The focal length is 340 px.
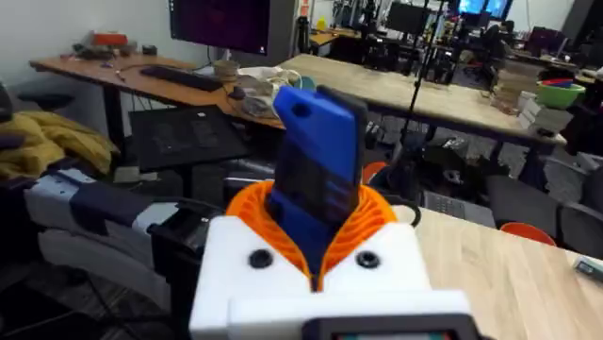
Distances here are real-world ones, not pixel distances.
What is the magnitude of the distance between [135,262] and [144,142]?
0.592m

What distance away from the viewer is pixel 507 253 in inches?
31.03

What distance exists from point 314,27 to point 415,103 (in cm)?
215.8

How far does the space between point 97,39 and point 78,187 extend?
6.066ft

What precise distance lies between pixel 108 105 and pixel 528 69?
271.6 centimetres

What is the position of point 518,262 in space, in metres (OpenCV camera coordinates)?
(0.473, 0.218, 0.766)

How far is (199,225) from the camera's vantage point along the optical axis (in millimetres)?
371

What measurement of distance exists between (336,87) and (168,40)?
123.1 centimetres

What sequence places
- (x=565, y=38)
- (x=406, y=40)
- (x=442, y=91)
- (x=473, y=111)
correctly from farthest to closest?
(x=565, y=38) > (x=406, y=40) > (x=442, y=91) > (x=473, y=111)

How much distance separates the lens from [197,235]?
0.357 metres

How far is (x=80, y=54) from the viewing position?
1780 millimetres

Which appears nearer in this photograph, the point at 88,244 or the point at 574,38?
the point at 88,244

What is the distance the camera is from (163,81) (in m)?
1.664

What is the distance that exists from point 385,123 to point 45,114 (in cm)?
239.8

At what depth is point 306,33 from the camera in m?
3.314

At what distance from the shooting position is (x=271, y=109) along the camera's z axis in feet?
4.666

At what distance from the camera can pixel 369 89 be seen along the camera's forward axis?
224.8 centimetres

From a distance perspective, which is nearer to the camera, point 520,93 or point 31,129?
point 31,129

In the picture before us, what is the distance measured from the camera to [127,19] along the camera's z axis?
2.053 m

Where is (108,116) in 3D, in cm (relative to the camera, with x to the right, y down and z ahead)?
(-117.8, -28.8, 205.1)

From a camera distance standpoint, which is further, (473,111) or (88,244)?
(473,111)

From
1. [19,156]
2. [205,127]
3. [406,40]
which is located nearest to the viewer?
[205,127]

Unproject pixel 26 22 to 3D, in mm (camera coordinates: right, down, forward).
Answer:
(-1282, -656, 1584)
